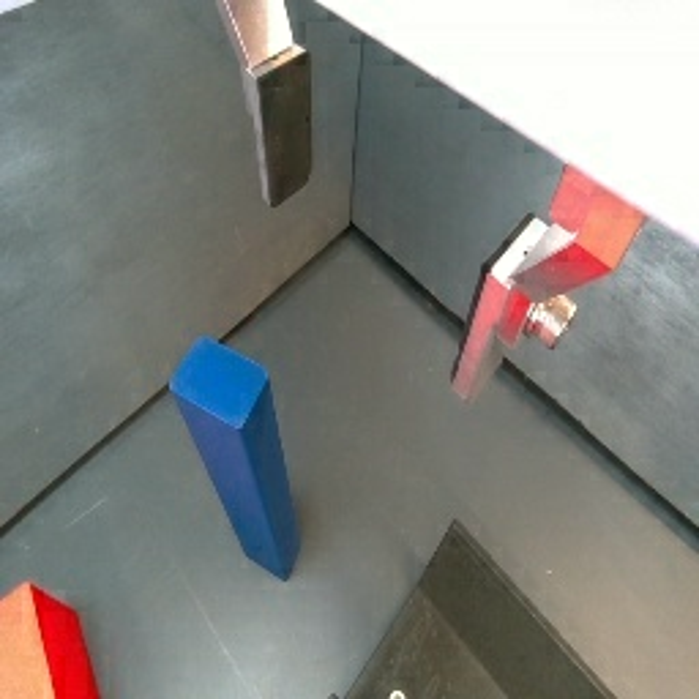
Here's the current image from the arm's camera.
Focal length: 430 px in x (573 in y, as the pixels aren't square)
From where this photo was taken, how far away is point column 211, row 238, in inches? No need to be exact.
Its depth is about 13 in.

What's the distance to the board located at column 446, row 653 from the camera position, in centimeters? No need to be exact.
I'd say 24 cm.

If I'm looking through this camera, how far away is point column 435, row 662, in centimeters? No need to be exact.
It's about 24 cm away.

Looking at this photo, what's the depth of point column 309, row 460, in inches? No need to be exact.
Close to 12 in.

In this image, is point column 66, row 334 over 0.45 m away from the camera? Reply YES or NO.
NO

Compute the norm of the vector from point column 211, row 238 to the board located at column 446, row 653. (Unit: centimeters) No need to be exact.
Roughly 28 cm in a straight line.

